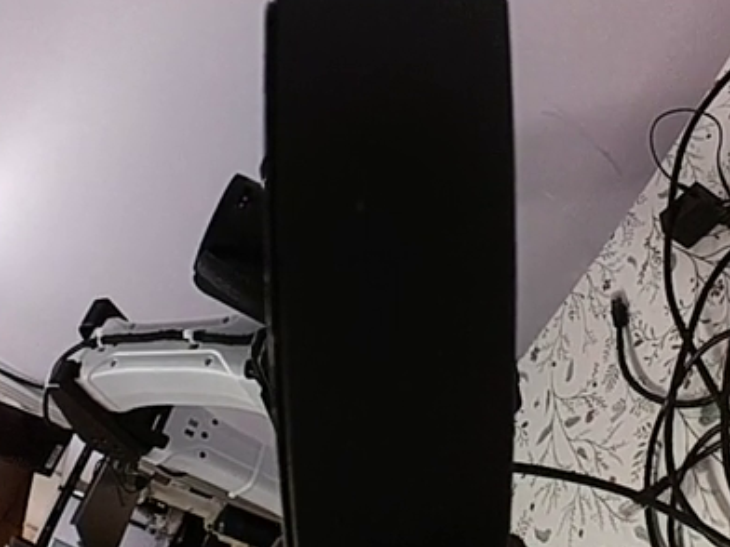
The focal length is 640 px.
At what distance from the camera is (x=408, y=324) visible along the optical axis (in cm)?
6.8

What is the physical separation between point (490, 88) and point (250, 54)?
0.60 meters

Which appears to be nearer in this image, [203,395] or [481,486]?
[481,486]

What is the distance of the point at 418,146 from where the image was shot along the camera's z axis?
0.07 meters

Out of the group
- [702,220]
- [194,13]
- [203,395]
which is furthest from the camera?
[194,13]

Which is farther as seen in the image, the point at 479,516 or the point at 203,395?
the point at 203,395

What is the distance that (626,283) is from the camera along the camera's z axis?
0.58m

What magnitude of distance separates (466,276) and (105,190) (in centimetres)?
70.5

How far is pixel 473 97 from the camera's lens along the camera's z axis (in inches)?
2.51

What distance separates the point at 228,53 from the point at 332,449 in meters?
0.61

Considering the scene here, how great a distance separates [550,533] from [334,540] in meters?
0.51

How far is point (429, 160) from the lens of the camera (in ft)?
0.21

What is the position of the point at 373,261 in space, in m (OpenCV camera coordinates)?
(0.001, -0.001, 0.067)

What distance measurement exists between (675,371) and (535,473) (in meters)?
0.19

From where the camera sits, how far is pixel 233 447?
543 mm

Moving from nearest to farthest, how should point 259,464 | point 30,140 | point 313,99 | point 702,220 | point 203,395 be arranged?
point 313,99
point 203,395
point 702,220
point 259,464
point 30,140

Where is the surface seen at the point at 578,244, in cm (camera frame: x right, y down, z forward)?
(24.9, -3.2, 71.2)

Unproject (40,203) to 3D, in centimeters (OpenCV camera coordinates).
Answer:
(-39.6, -8.0, 70.2)

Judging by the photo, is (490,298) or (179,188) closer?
(490,298)

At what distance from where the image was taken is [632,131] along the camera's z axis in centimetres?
64.5

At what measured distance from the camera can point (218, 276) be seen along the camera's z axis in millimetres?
314

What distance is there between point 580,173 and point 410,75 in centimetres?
65.7

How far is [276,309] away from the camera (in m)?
0.07
